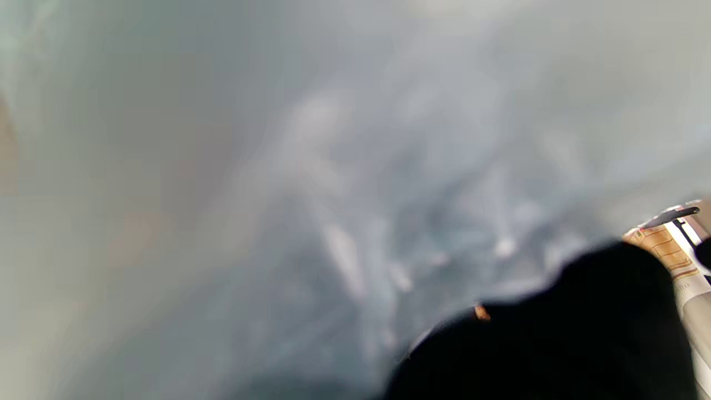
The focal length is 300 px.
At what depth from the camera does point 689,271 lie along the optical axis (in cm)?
70.1

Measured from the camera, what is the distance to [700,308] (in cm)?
67.3

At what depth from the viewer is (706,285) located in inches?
27.15
